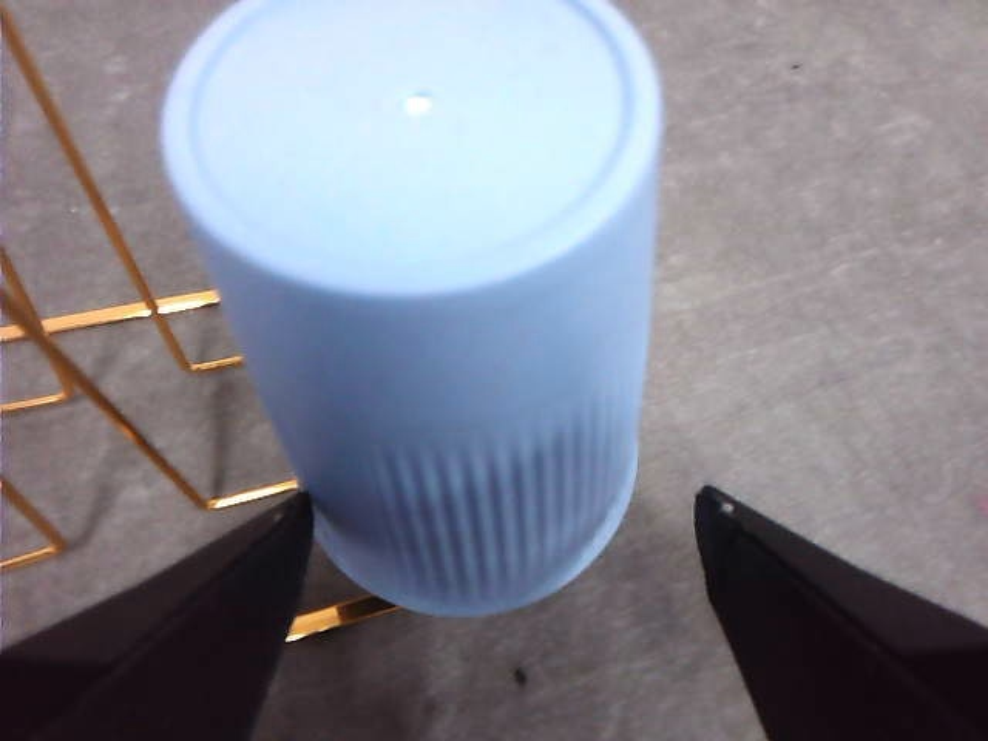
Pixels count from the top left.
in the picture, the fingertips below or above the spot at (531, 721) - Above.
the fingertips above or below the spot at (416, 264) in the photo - Below.
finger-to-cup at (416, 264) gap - 3 inches.
